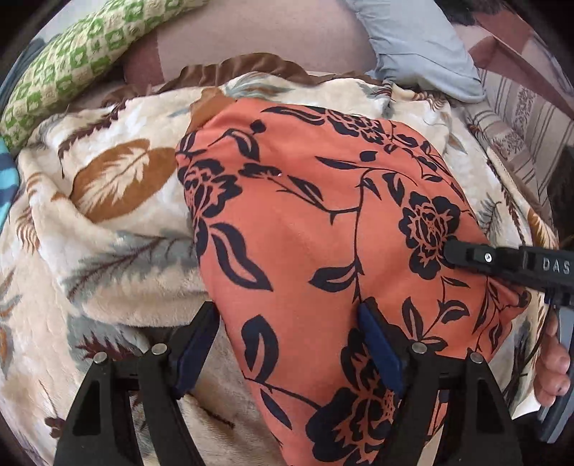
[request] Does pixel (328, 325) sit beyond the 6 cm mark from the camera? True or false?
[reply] True
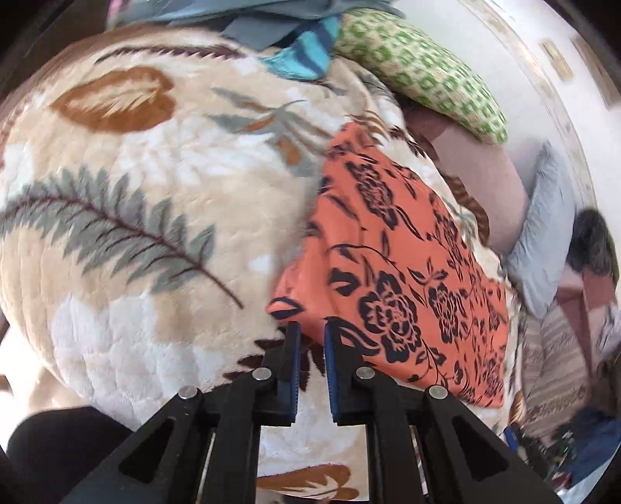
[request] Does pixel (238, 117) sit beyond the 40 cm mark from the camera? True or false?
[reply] False
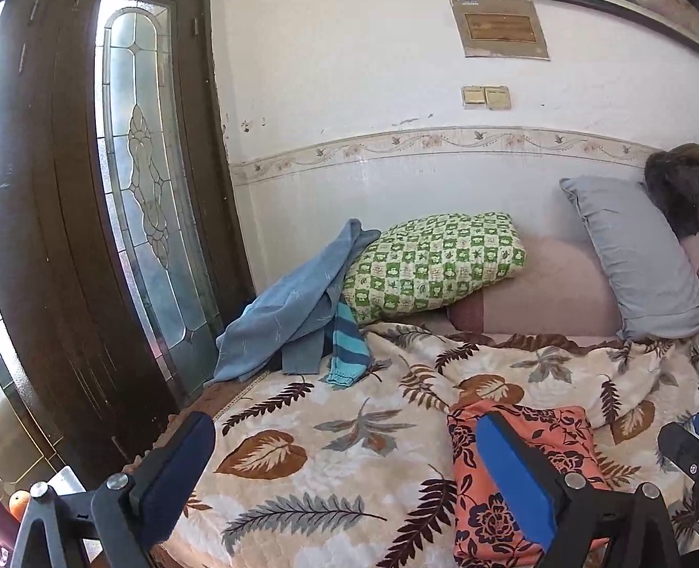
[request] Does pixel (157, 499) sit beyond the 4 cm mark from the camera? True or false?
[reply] True
